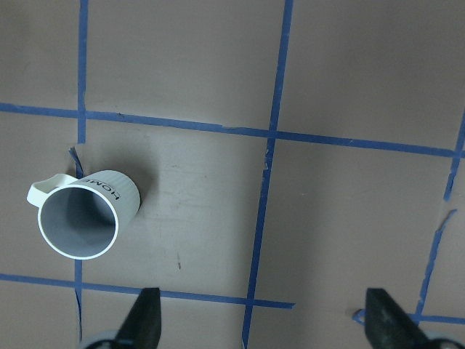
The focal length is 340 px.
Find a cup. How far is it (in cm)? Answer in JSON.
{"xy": [83, 214], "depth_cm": 42.6}
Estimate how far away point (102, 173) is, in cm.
40.7
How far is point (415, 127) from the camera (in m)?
0.425
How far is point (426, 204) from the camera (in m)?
0.445
